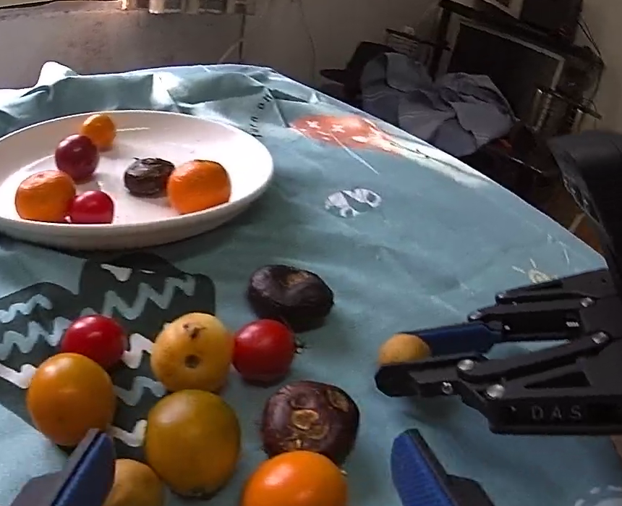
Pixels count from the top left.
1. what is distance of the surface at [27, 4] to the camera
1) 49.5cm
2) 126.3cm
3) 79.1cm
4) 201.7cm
3
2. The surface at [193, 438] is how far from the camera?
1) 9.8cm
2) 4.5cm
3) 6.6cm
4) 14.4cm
4
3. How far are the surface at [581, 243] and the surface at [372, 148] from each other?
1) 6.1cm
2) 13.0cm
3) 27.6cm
3
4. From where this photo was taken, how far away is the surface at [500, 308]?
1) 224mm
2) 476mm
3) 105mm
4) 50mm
1
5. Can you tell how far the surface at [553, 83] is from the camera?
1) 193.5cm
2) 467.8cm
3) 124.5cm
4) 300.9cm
3
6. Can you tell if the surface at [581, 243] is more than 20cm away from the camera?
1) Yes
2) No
1
